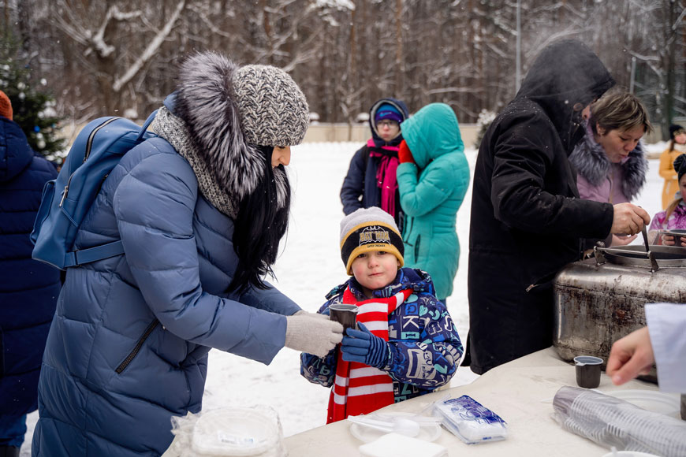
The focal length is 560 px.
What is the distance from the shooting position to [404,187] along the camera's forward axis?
410 cm

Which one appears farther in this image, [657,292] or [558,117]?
[558,117]

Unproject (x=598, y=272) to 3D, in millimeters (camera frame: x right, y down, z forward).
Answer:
(871, 149, 1900)

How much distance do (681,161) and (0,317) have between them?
3.89 metres

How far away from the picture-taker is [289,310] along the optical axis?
1887 mm

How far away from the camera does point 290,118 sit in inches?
65.1

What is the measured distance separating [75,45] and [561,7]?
23.4 m

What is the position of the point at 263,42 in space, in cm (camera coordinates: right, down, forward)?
(-449, -1055, 3152)

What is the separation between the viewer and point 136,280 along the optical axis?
1559mm

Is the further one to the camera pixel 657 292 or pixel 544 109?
pixel 544 109

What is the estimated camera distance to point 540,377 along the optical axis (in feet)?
6.12

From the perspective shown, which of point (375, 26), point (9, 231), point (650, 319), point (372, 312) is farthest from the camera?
point (375, 26)

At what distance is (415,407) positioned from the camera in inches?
66.1

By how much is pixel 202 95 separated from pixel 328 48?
3407 cm

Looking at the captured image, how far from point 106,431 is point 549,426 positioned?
1262 millimetres

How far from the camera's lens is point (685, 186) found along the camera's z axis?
123 inches

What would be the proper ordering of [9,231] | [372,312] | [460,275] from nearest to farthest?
[372,312] < [9,231] < [460,275]

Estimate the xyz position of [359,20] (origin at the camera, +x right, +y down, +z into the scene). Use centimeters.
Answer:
(106, -1298, 3478)

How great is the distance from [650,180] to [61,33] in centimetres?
2324

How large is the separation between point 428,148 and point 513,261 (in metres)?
1.94

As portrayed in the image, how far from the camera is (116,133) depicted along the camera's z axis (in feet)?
5.70

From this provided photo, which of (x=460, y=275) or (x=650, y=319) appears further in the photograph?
(x=460, y=275)

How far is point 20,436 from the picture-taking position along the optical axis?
3094 mm
